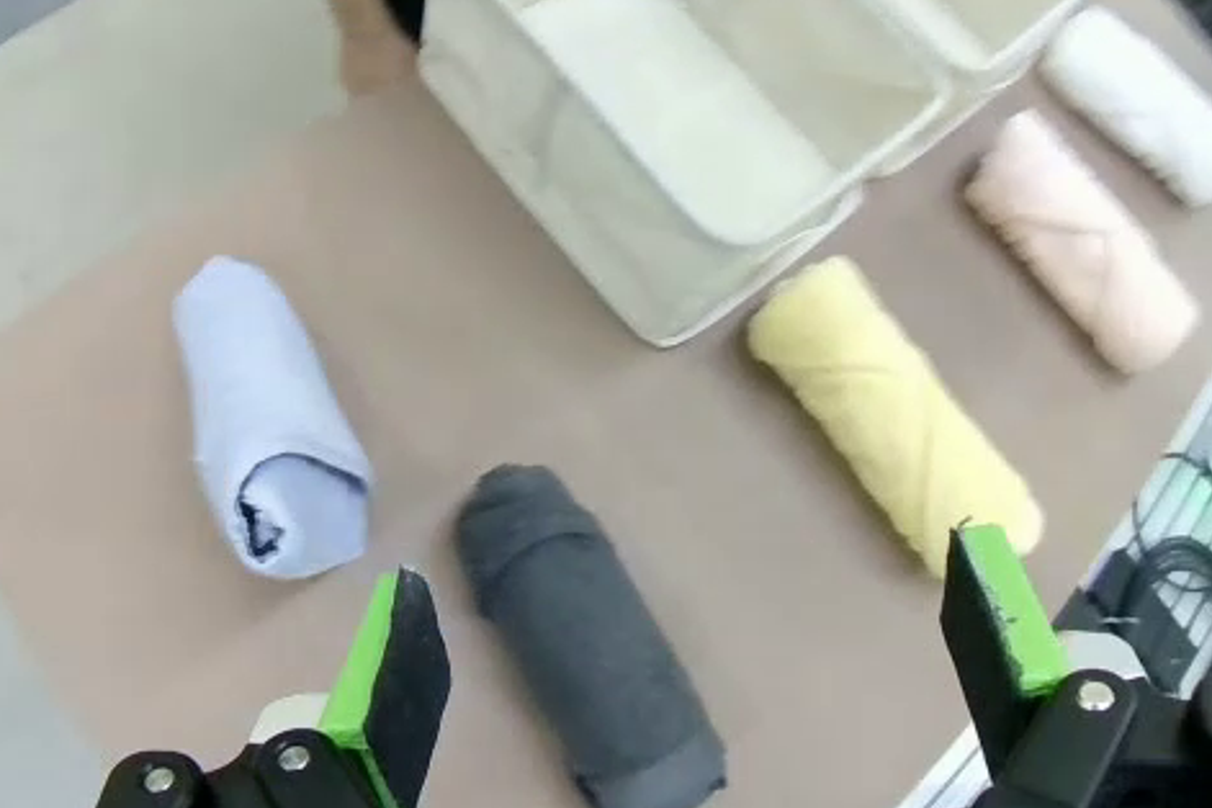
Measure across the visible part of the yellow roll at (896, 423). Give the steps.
Physical span ≈ 7.5 cm
Opposite edges: (848, 462), (943, 388)
Span in the image = √((943 − 848)² + (462 − 388)²) = 120 px
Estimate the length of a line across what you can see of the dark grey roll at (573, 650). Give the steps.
Physical span ≈ 7.3 cm
Opposite edges: (526, 677), (647, 609)
Span in the image = √((647 − 526)² + (677 − 609)²) = 139 px
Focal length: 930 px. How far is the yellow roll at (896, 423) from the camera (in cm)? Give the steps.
Depth = focal length × physical span / span in the image = 930 × 7.5 / 120 = 58.1 cm
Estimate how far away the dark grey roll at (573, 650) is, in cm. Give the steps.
Depth = focal length × physical span / span in the image = 930 × 7.3 / 139 = 48.8 cm
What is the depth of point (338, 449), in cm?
42.8
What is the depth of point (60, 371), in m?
0.511
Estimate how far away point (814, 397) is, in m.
0.561
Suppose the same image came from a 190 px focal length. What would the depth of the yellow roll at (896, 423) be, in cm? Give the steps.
Depth = focal length × physical span / span in the image = 190 × 7.5 / 120 = 11.9 cm
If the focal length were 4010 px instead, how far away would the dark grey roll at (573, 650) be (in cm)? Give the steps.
Depth = focal length × physical span / span in the image = 4010 × 7.3 / 139 = 210.6 cm
